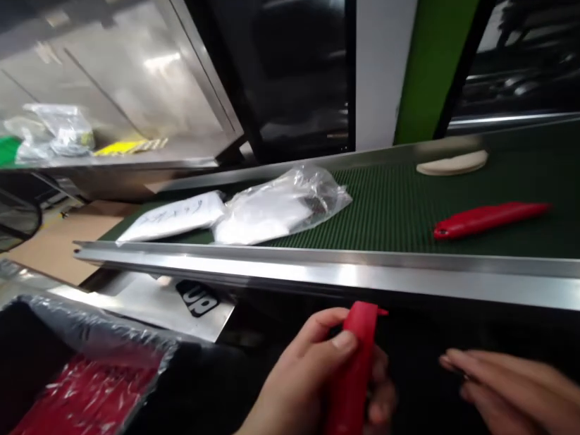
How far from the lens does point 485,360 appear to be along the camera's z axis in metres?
0.12

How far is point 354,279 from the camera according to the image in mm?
265

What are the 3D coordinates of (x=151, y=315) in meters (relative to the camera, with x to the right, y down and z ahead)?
(-0.385, 0.365, 0.604)

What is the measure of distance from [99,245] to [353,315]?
0.68m

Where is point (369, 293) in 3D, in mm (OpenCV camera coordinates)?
(100, 127, 274)

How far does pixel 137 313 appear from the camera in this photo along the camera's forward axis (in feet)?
2.04

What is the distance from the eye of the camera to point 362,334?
14.8 cm

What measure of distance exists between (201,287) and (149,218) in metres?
0.29

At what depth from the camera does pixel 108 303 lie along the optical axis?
67.5cm

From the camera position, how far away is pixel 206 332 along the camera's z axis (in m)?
0.52

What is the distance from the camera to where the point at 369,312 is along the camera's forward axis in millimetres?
158

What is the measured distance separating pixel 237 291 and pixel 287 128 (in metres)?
0.76

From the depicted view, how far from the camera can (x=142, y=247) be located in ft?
1.48

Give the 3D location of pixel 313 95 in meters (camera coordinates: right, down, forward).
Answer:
(0.108, -0.749, 1.094)

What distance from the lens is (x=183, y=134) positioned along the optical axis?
61.7cm

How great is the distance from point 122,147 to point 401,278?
2.583 ft

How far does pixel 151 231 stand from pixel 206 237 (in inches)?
5.20

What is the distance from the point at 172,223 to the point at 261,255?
0.878 feet
